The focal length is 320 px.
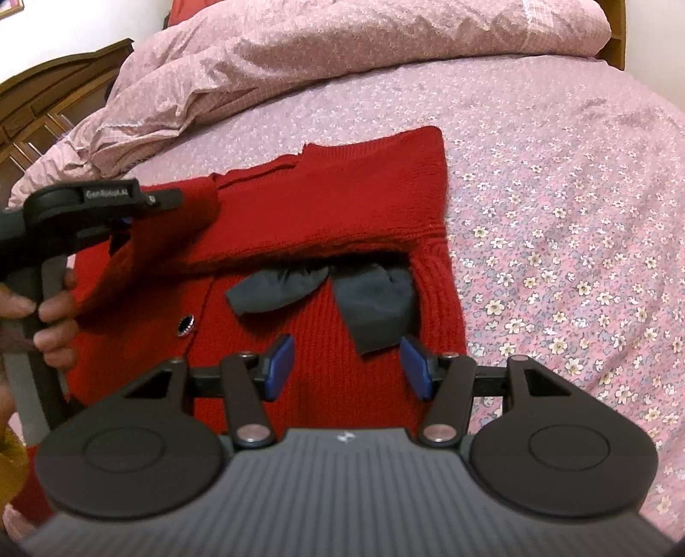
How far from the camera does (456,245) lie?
0.225m

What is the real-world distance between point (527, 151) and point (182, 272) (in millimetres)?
352

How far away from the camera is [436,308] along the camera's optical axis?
0.551 ft

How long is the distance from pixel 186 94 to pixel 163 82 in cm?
9.8

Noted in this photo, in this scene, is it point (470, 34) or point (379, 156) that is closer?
point (379, 156)

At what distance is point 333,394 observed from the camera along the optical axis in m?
0.168

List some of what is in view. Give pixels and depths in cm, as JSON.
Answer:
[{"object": "cardigan", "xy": [343, 214], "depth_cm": 24.4}]

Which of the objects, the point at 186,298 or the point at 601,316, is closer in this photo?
the point at 601,316

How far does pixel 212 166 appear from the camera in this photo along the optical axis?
450 millimetres

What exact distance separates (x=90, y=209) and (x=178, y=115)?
562 millimetres

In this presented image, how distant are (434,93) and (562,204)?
11.82 inches

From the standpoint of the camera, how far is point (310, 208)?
0.272 metres

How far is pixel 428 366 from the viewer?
0.095 metres

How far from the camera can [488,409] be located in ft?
0.474

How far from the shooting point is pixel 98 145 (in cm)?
56.7

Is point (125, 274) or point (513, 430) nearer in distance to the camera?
point (513, 430)

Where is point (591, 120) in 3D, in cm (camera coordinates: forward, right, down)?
(28.8, 31.4, -18.6)

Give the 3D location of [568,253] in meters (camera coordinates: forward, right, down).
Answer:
(0.190, 0.159, -0.008)
